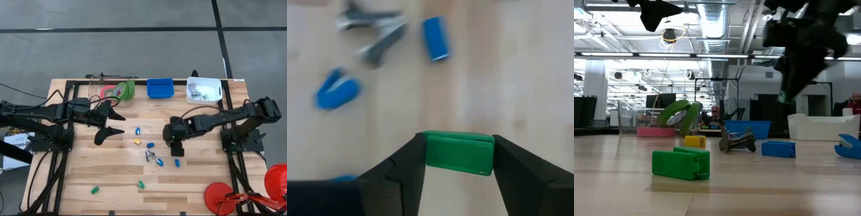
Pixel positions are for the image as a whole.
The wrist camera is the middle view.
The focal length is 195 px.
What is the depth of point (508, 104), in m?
0.197
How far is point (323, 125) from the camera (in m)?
0.185
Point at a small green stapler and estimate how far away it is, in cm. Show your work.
Pixel: (458, 152)
Edges: (455, 170), (459, 132)
Apparent size = sqrt((459 - 455)**2 + (170 - 132)**2) = 38 px
Physical size ~ 1.8 cm
Depth = focal length * physical size / apparent size = 195 * 1.8 / 38 = 9.2 cm
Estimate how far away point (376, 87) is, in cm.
19.0
